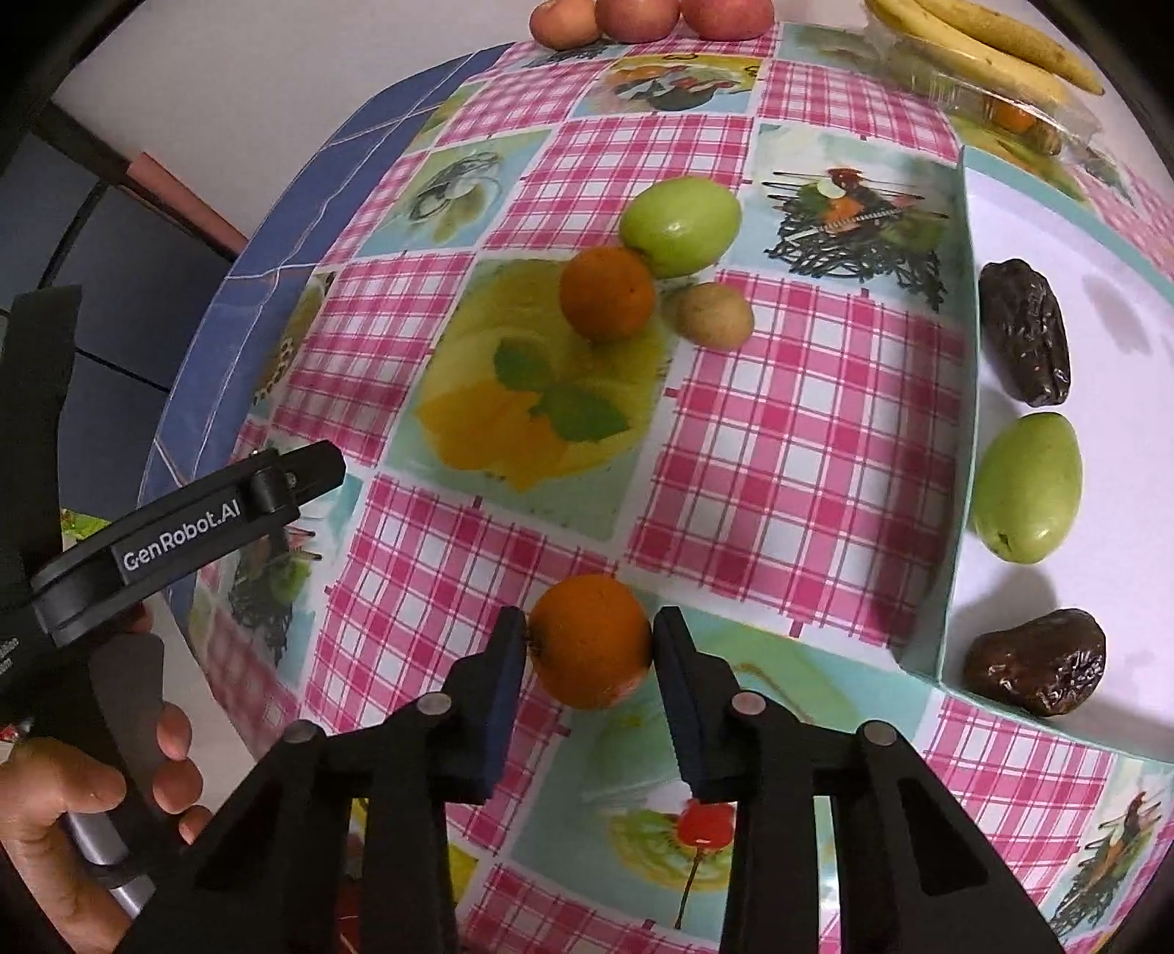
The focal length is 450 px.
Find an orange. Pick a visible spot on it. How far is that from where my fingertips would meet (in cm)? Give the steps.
Where the fingertips would meet: pixel (588, 628), depth ≈ 12.9 cm
Orange: pixel (588, 637), depth ≈ 11.0 cm
Forward = object depth − fingertip depth = 11.0 − 12.9 = -1.9 cm
Right of the fingertips ≈ 0.0 cm
Down from the fingertips ≈ -0.3 cm
Total distance = √(forward² + right² + down²) = √((-1.9)² + 0.0² + (-0.3)²) = 1.9 cm
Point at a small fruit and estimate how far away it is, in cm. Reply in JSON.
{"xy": [711, 312], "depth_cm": 13.4}
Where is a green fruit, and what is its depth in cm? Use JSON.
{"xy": [682, 223], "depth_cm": 13.4}
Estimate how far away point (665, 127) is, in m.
0.185
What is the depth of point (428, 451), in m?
0.183
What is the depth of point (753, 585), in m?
0.131
